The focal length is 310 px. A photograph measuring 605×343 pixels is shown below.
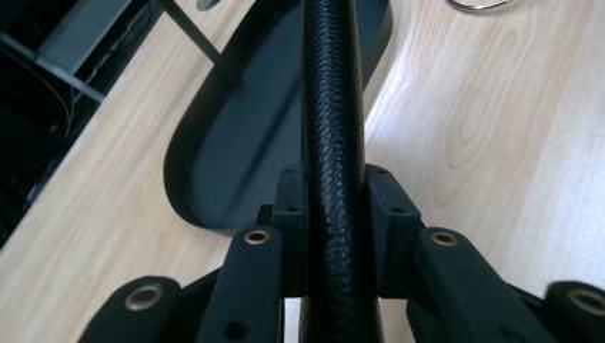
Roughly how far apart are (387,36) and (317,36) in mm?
187

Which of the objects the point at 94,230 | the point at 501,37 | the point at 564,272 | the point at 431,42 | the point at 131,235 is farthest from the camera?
the point at 94,230

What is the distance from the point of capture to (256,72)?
1.111 feet

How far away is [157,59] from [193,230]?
0.889 ft

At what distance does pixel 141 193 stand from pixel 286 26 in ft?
0.801

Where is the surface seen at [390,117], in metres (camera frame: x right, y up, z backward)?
(0.073, 0.045, -0.257)

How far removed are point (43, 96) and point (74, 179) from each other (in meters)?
1.485

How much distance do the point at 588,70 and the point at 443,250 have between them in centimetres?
23.8

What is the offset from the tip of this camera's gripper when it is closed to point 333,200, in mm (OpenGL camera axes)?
(-1, -1, 24)

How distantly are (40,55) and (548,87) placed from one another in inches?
65.59

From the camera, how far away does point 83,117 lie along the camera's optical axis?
1.597 metres

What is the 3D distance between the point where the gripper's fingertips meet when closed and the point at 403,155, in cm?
14.6

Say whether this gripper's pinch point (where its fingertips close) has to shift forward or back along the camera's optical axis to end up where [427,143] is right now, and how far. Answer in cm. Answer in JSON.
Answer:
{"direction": "forward", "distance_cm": 12.4}

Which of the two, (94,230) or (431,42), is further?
(94,230)

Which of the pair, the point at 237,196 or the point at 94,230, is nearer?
the point at 237,196

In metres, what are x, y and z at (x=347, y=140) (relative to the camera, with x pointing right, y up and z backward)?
(0.014, 0.010, -0.097)

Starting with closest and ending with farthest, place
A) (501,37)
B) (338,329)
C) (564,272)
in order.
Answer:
1. (338,329)
2. (564,272)
3. (501,37)

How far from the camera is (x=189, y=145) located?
12.57 inches

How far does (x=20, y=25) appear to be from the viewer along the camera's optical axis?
1318 millimetres

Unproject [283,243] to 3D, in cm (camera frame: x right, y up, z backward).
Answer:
(-0.4, -1.6, -7.1)

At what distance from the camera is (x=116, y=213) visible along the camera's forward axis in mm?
340

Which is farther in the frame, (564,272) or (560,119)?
(560,119)

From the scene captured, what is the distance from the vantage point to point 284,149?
285mm

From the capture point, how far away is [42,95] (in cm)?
146.5

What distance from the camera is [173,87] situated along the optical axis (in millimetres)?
389

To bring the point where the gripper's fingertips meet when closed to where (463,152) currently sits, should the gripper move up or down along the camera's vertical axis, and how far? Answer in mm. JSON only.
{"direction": "up", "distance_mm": 22}

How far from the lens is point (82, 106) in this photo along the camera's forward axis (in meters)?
1.581
